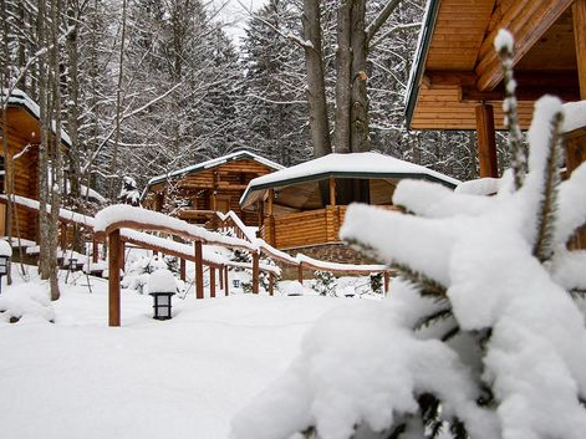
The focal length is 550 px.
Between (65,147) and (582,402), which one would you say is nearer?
(582,402)

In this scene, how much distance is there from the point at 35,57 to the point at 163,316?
21.1 ft

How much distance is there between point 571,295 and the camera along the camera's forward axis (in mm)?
963

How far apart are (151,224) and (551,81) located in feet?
19.6

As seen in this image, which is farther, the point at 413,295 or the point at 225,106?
the point at 225,106

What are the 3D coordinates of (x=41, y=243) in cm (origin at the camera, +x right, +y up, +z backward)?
(-433, -41, -948)

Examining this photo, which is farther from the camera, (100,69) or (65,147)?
(100,69)

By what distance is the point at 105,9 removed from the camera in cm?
2012

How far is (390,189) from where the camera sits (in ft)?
72.7

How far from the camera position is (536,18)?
19.3 feet

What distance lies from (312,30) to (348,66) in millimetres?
1991

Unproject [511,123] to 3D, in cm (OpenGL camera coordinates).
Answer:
(35, 15, -87)

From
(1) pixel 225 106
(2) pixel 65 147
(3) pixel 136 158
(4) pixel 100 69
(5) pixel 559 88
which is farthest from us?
(1) pixel 225 106

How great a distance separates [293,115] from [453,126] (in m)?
26.1

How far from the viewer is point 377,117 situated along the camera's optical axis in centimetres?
2703

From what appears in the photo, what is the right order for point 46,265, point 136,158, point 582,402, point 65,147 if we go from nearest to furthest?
point 582,402 < point 46,265 < point 65,147 < point 136,158

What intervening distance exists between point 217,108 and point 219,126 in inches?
58.8

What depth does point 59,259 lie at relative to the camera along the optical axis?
12.7 m

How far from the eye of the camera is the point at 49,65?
8544 millimetres

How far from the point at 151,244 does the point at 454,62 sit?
15.6ft

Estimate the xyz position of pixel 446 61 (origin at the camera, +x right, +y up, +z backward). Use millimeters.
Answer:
(2097, 2165, -7516)

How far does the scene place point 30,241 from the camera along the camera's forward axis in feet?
49.3

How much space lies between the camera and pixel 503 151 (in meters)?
27.5
